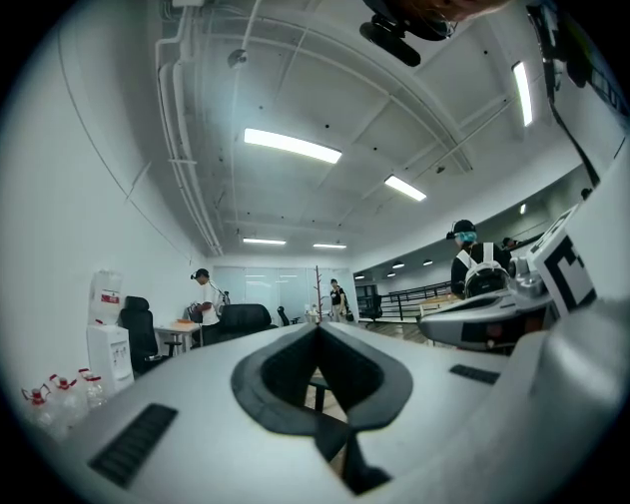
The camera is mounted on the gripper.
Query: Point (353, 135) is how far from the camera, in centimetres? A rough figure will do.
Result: about 211 centimetres
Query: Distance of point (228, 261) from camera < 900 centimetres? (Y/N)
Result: Y
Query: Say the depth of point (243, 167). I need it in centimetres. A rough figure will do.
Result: about 257 centimetres
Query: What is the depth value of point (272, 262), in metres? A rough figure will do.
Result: about 5.02 metres
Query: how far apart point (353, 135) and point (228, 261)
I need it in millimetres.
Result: about 4736 millimetres
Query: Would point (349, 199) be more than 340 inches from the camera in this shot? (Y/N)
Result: N
